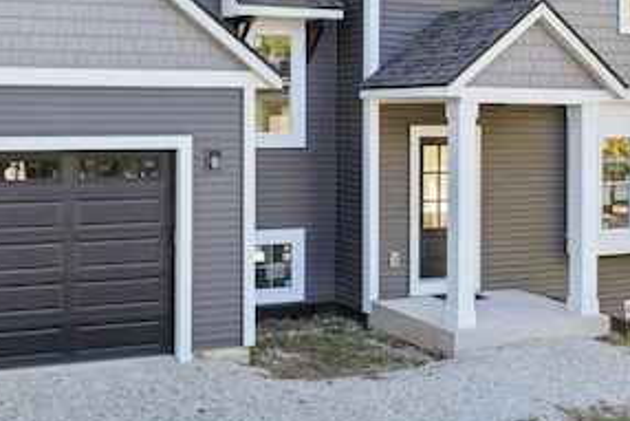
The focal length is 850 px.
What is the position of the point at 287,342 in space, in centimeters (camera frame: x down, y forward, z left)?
(161, 1079, 37)

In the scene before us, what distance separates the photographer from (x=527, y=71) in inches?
416

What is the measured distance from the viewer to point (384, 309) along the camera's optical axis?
453 inches

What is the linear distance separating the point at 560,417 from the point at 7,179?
18.9 ft

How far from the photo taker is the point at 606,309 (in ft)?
45.5

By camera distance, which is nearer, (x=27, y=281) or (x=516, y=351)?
(x=27, y=281)

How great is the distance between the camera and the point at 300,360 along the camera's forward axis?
33.1 feet

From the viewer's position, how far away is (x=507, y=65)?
10.4 m

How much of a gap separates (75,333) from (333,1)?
565 centimetres

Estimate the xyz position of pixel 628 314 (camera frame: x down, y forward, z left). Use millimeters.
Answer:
(1501, 14111, -4659)

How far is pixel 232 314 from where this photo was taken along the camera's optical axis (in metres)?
9.44

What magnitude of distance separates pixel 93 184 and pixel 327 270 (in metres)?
4.61

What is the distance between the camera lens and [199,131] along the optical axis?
9.03 m

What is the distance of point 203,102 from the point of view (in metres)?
9.03

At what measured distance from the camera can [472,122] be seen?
10.5 metres

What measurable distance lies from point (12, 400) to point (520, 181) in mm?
8000

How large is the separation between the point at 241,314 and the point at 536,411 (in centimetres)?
304

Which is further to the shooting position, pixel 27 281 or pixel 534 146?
pixel 534 146

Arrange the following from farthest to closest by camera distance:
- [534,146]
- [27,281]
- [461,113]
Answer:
[534,146] > [461,113] > [27,281]

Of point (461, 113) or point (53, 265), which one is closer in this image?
point (53, 265)

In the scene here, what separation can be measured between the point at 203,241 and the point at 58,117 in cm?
206

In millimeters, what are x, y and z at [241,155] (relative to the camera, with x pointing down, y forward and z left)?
(-605, 9328, 816)

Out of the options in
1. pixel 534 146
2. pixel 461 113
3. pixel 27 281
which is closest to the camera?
pixel 27 281
